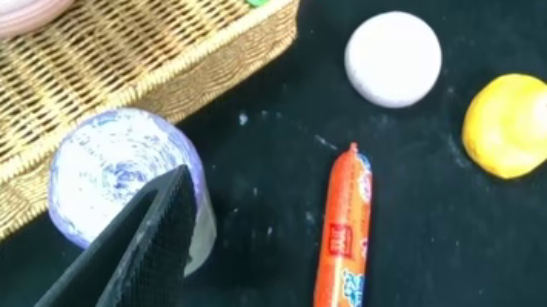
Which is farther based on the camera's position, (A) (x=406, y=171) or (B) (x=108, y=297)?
(A) (x=406, y=171)

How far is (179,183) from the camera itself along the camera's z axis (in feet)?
0.390

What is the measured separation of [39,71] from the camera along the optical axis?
343 mm

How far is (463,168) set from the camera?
1.164 ft

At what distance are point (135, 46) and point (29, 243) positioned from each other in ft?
0.469

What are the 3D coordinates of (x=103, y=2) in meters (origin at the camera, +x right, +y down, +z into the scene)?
(-0.114, -0.103, 0.365)

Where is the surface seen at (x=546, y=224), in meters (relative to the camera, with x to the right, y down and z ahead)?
(0.204, 0.053, 0.345)

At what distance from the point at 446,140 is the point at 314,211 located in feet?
0.382

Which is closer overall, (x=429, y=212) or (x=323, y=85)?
(x=429, y=212)

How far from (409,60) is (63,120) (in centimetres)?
22.7

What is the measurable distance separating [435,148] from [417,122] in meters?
0.024

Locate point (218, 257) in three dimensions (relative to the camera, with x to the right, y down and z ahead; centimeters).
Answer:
(-3.4, 6.6, 31.8)

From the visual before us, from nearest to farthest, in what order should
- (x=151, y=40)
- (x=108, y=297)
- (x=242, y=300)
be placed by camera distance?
(x=108, y=297) < (x=242, y=300) < (x=151, y=40)

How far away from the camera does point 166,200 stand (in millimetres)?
111

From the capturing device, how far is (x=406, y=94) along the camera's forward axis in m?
0.339

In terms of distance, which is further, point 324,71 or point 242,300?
point 324,71

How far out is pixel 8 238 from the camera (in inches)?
12.30

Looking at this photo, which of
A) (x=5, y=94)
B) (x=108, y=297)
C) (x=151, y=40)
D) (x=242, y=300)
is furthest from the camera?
(x=151, y=40)

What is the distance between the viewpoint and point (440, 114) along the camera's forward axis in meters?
0.369

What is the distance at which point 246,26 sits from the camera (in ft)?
0.988

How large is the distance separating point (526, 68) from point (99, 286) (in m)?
0.395

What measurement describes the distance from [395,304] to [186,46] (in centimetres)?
22.7

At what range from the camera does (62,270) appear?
30.5cm
